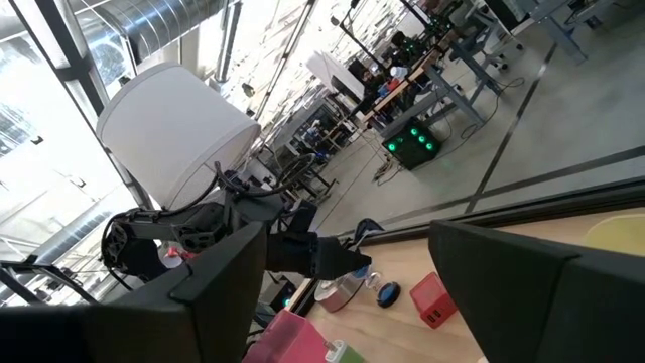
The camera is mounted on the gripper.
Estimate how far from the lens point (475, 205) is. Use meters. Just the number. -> 2.20
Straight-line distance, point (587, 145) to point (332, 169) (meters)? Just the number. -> 3.69
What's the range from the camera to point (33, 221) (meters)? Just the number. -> 3.89
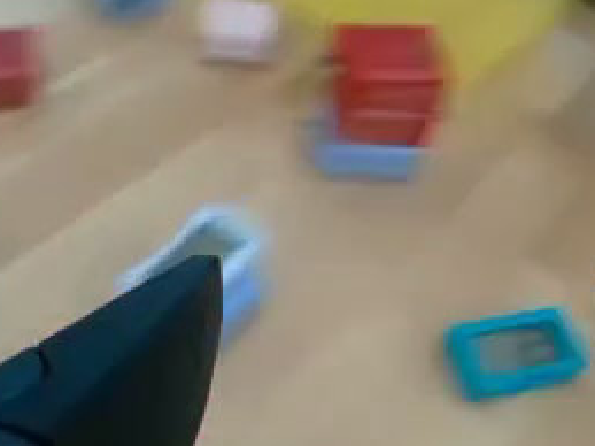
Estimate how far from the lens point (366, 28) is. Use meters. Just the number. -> 0.39
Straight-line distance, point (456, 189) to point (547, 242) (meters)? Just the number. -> 0.06
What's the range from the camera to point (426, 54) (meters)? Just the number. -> 0.39
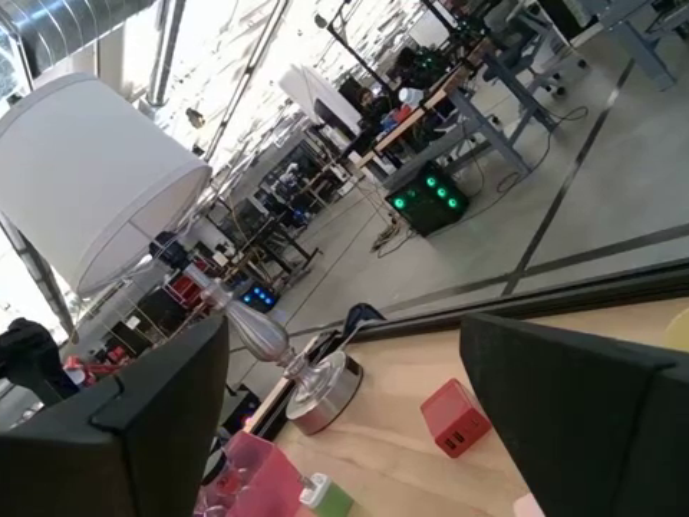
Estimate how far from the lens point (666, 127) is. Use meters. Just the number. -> 2.35
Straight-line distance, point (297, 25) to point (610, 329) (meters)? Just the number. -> 4.83
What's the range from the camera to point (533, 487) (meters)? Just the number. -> 0.09
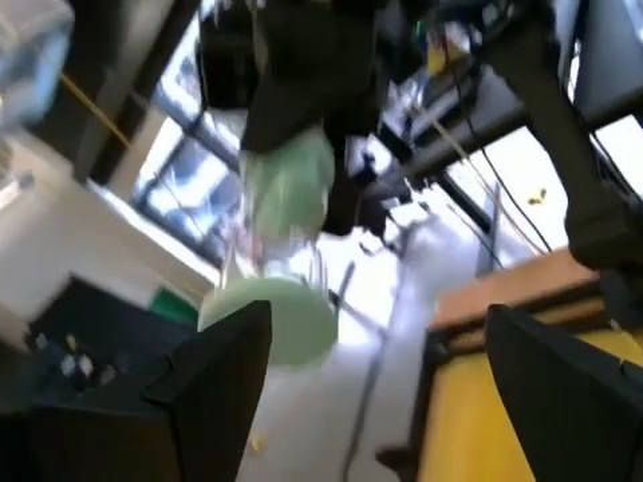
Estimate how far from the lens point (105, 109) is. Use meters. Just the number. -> 3.99
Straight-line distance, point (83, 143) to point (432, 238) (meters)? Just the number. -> 3.58
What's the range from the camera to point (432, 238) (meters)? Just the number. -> 2.83
